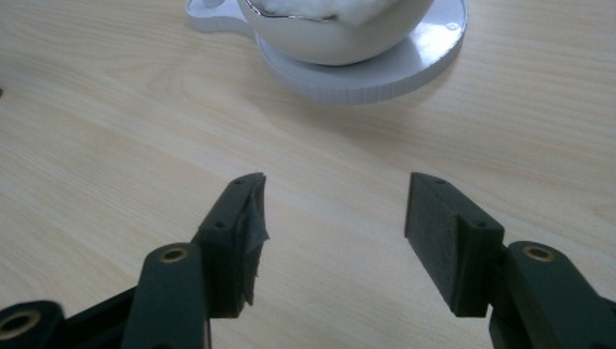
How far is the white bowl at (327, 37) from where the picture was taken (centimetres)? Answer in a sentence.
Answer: I'd estimate 18.0 centimeters.
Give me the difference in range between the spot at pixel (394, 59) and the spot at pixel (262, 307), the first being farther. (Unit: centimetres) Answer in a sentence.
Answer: The spot at pixel (394, 59) sits 5.6 centimeters further back.
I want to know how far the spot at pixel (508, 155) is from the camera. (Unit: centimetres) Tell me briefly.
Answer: About 18.8 centimeters.
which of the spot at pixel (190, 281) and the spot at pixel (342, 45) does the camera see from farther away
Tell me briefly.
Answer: The spot at pixel (342, 45), I'd say.
